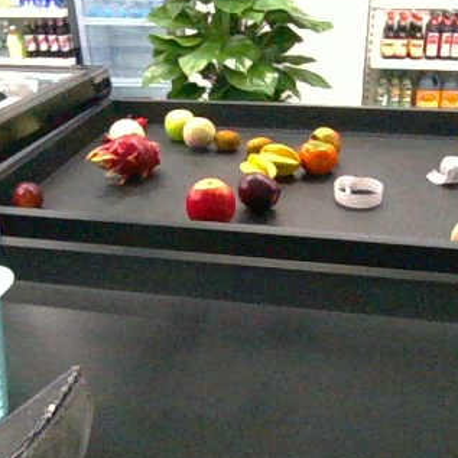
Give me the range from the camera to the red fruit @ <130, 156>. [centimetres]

125.5

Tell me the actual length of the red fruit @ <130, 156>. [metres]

0.133

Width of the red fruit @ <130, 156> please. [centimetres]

8.9

